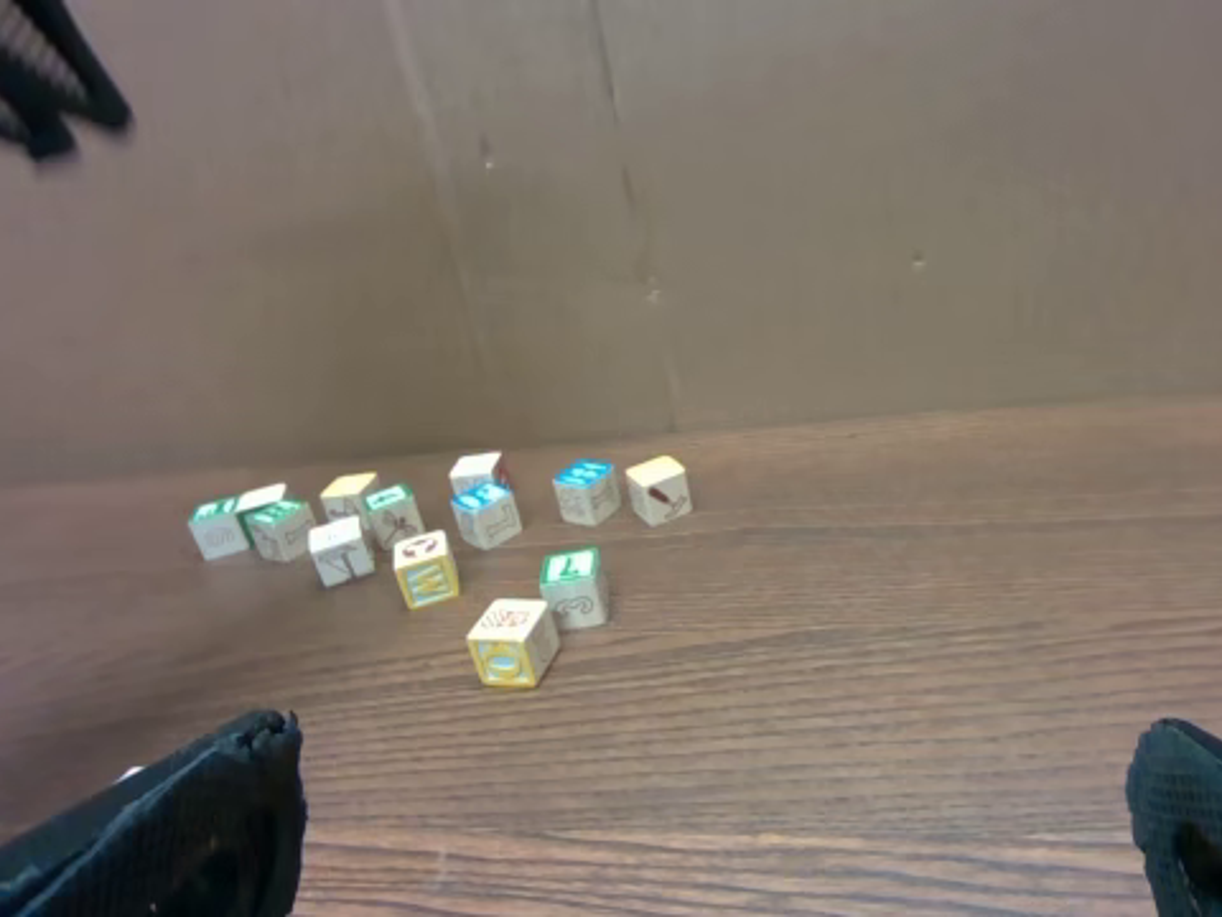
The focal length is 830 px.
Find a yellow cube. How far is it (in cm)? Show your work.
Location: (423, 561)
Edge pixels: (415, 536), (435, 602)
Span in the image = sqrt((435 - 415)^2 + (602 - 536)^2) = 69 px
Actual span ≈ 4.1 cm
Depth = focal length * actual span / span in the image = 830 * 4.1 / 69 = 49.3 cm
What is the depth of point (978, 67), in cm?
51.9
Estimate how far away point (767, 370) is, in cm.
62.7
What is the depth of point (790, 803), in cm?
31.6
